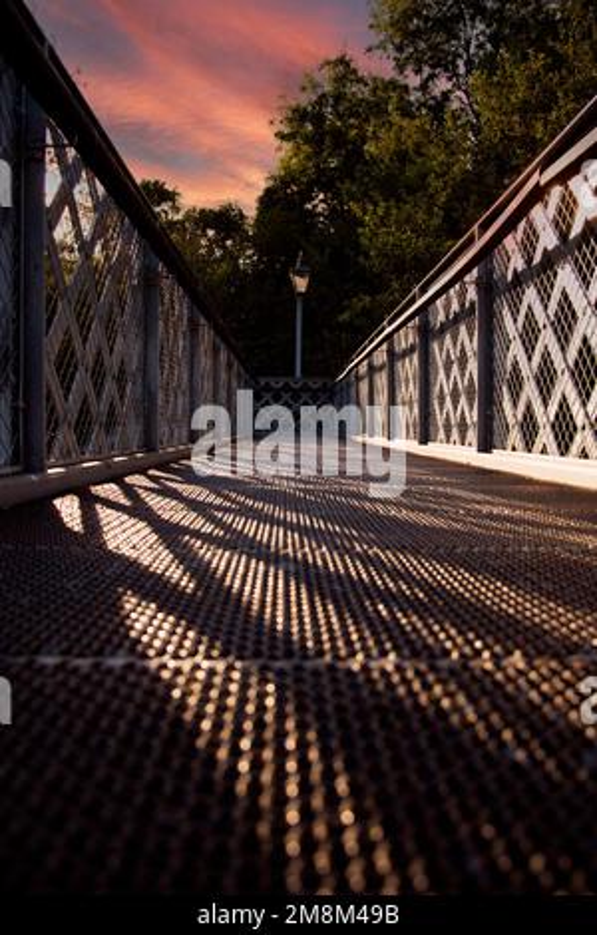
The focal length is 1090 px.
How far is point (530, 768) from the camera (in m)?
2.102
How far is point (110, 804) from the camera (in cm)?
206.5
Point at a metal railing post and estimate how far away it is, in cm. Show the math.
Pixel: (32, 287)
Edges: (24, 92), (36, 470)
Apparent size = √((36 - 24)² + (470 - 92)²) = 378 px
Actual size ≈ 112.5 cm
Distance from the camera = focal length × actual size / apparent size = 1090 × 112.5 / 378 = 324.4 cm
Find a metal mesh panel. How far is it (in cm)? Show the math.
Pixel: (90, 315)
Edges: (50, 124), (102, 454)
Apparent size = √((102 - 50)² + (454 - 124)²) = 334 px
Actual size ≈ 115.0 cm
Distance from the camera = focal length × actual size / apparent size = 1090 × 115.0 / 334 = 375.3 cm
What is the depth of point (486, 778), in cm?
209.0
